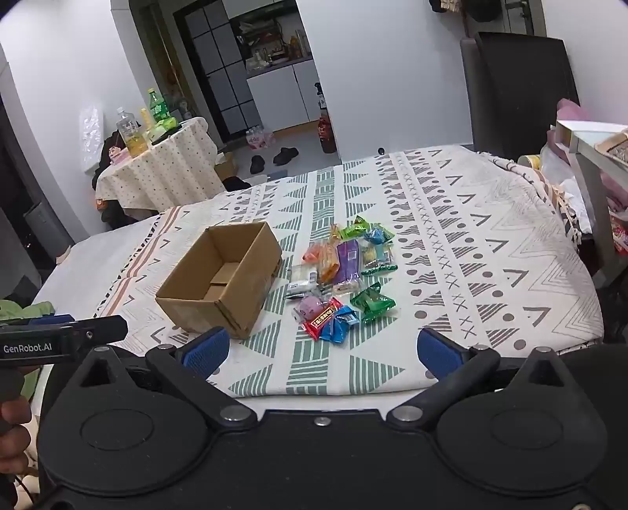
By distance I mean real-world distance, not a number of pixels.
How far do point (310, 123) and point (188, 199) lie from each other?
198.3 centimetres

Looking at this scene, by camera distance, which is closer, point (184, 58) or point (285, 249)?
point (285, 249)

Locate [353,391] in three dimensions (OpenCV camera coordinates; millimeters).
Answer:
(38, 165, 332)

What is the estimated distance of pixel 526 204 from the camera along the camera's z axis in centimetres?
45.1

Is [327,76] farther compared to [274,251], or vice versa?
[327,76]

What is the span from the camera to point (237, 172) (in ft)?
7.732

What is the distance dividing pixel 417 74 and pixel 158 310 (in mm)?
1672

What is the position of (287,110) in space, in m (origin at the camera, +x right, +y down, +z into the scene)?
(-0.339, -1.462, 2.647)

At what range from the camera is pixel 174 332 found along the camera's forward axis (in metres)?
0.494

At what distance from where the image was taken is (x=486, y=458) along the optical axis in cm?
3.8

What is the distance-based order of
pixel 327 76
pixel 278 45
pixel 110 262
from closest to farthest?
pixel 110 262 < pixel 327 76 < pixel 278 45

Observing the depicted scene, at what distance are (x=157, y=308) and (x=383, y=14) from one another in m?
1.681

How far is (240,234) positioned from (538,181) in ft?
2.026

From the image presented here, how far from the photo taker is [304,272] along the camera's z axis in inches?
19.63

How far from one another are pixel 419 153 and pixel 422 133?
3.328ft

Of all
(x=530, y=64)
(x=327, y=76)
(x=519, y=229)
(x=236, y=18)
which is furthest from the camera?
(x=236, y=18)

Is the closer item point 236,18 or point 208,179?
point 208,179

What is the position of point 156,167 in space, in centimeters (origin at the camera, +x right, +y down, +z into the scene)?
(-64.7, -35.4, 97.7)

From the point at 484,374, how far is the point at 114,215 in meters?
1.863

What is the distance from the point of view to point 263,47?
2.512 metres

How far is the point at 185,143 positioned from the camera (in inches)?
40.82

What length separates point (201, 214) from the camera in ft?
2.906

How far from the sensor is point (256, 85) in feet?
8.065
